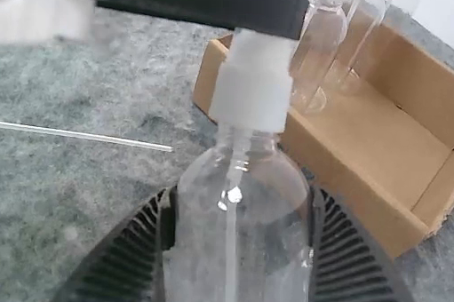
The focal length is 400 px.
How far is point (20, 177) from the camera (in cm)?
20.1
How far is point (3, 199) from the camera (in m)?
0.191
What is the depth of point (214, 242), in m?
0.112
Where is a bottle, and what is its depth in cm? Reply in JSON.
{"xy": [240, 256], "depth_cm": 11.1}
